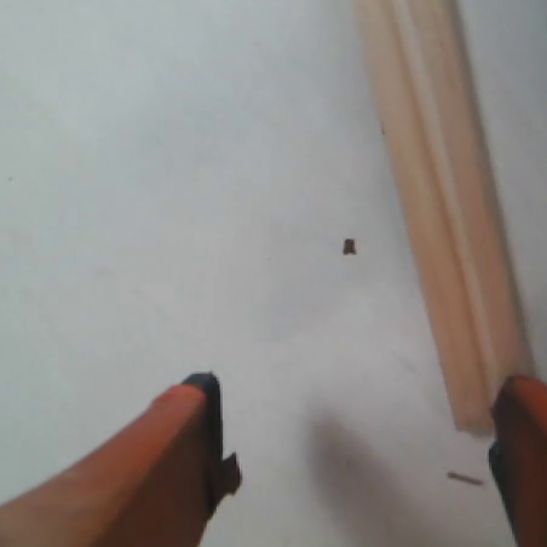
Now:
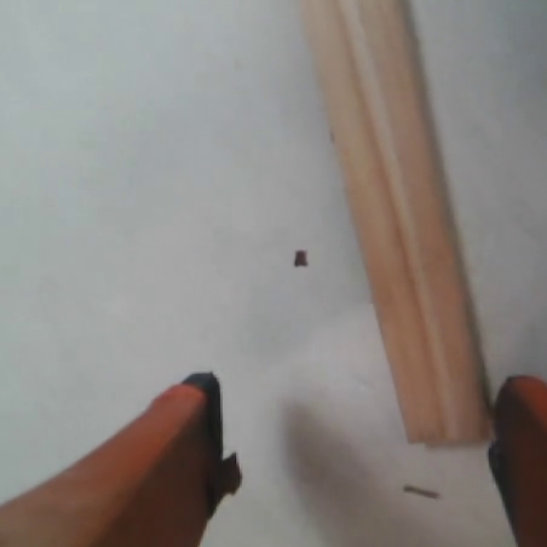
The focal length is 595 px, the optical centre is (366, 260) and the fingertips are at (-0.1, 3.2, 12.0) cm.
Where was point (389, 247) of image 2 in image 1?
[436, 232]
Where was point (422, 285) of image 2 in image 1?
[469, 269]
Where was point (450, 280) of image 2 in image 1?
[496, 263]
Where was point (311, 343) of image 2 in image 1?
[357, 329]
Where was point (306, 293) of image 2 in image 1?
[355, 281]
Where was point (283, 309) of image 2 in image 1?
[331, 297]
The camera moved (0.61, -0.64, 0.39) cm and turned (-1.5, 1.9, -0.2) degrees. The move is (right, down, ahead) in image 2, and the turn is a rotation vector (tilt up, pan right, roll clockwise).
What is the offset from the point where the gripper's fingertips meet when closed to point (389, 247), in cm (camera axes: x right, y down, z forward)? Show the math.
In image 1: (436, 232)
Lens distortion: small
Corrected for the turn = (436, 232) rotated by (1.5, -1.9, 0.2) degrees = (416, 217)
Disparity in y = 217 - 247 = -30 px
Pixels from centre = 217 - 260 = -43 px
Depth = (focal length * move down - pixels from centre * move ahead) / disparity = (595 * (-0.64) - (-43) * 0.39) / (-30) = (-380.8 - (-16.77)) / (-30) = -364.03 / (-30) = 12.1 cm
Right of the camera = (x - centre x) * depth / focal length = (389 - 366) * 12.1 / 595 = 0.5 cm
Down from the camera = (y - centre y) * depth / focal length = (247 - 260) * 12.1 / 595 = -0.3 cm
From the fingertips = (right, down, depth) - fingertips = (0.5, -0.3, 12.1) - (-0.1, 3.2, 12.0) = (0.6, -3.5, 0.1) cm
If I closed now, would that point be between the fingertips? no
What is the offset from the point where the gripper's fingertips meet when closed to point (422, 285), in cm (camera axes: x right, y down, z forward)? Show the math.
In image 1: (469, 269)
Lens distortion: small
Corrected for the turn = (469, 269) rotated by (1.5, -1.9, 0.2) degrees = (449, 254)
Disparity in y = 254 - 285 = -31 px
Pixels from centre = 254 - 260 = -6 px
Depth = (focal length * move down - pixels from centre * move ahead) / disparity = (595 * (-0.64) - (-6) * 0.39) / (-31) = (-380.8 - (-2.34)) / (-31) = -378.46 / (-31) = 12.2 cm
Right of the camera = (x - centre x) * depth / focal length = (422 - 366) * 12.2 / 595 = 1.1 cm
Down from the camera = (y - centre y) * depth / focal length = (285 - 260) * 12.2 / 595 = 0.5 cm
From the fingertips = (right, down, depth) - fingertips = (1.1, 0.5, 12.2) - (-0.1, 3.2, 12.0) = (1.2, -2.7, 0.2) cm
If I closed now, would that point be between the fingertips? no
